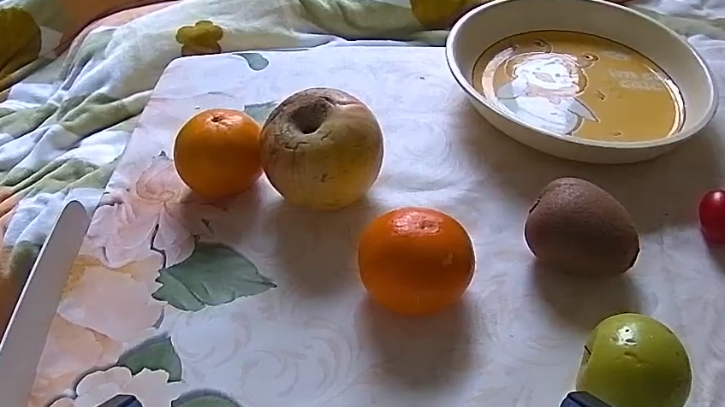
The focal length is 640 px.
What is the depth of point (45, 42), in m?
0.888
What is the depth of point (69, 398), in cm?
30.2
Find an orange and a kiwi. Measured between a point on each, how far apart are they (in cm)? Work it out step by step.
Orange: at (414, 254), depth: about 29.9 cm
Kiwi: at (580, 231), depth: about 30.7 cm
Gap in the image plane: about 8.7 cm
Depth gap = 30.7 - 29.9 = 0.8 cm
Straight-line distance = sqrt(gap in the image plane^2 + depth gap^2) = sqrt(8.7^2 + 0.8^2) = 8.7 cm
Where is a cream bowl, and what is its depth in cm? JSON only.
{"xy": [500, 19], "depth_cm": 46.3}
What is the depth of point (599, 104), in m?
0.412
